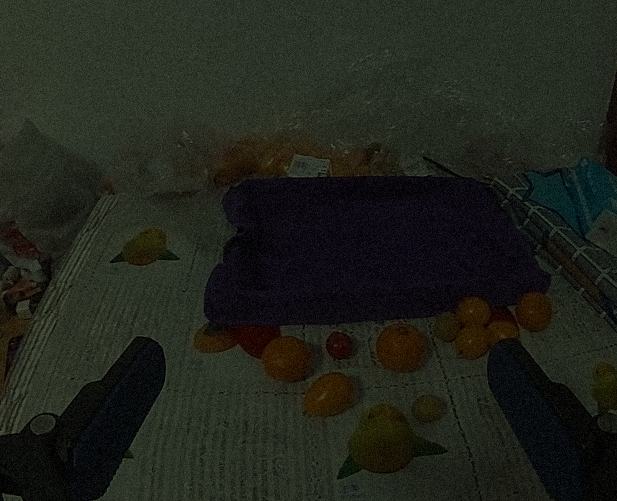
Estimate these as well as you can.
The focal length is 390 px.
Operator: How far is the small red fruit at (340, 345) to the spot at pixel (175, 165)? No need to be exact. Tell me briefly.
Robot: 0.27 m
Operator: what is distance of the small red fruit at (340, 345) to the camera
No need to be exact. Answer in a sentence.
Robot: Its depth is about 0.33 m.
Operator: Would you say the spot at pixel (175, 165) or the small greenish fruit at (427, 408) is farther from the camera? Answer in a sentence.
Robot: The farther one is the spot at pixel (175, 165).
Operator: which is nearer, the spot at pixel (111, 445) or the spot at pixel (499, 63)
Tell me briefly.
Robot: Closer: the spot at pixel (111, 445)
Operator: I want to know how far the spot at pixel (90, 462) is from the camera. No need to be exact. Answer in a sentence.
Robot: The spot at pixel (90, 462) sits about 0.07 m away.
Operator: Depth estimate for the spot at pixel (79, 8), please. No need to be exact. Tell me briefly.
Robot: About 0.47 m from the camera.
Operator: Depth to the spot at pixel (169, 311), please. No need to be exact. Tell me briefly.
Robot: Estimated at 0.38 m.
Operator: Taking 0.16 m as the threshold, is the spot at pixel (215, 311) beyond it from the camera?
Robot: Yes
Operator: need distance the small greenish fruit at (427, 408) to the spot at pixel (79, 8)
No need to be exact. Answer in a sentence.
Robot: That's roughly 0.73 m.
